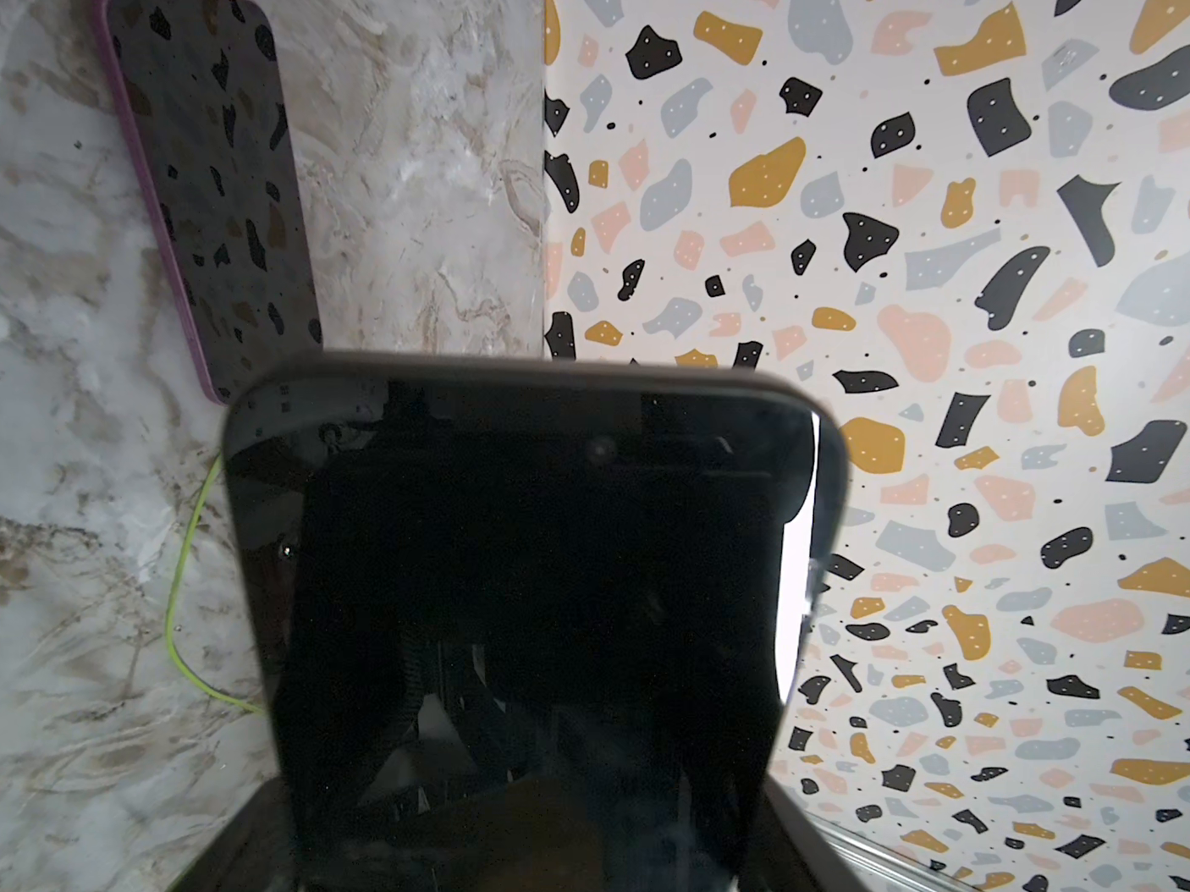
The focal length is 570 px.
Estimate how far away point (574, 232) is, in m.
0.562
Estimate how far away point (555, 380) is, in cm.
6.7
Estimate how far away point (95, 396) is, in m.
0.223
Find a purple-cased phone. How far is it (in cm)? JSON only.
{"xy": [190, 54], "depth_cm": 21.5}
